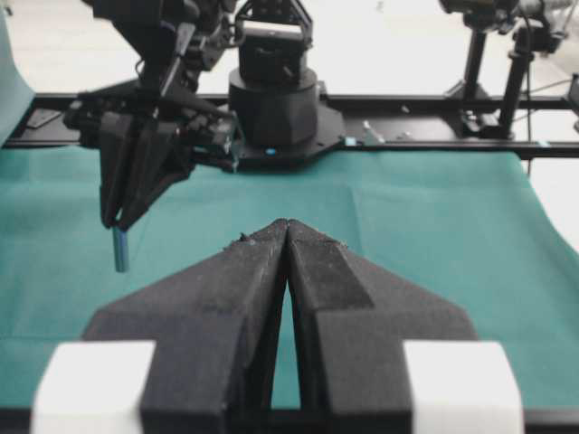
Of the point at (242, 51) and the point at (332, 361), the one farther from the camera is the point at (242, 51).
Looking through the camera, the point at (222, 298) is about seven centimetres away.
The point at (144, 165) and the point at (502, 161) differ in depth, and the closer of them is the point at (144, 165).
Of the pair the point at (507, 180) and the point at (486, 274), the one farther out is the point at (507, 180).
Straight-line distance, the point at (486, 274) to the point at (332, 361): fifty-one centimetres.
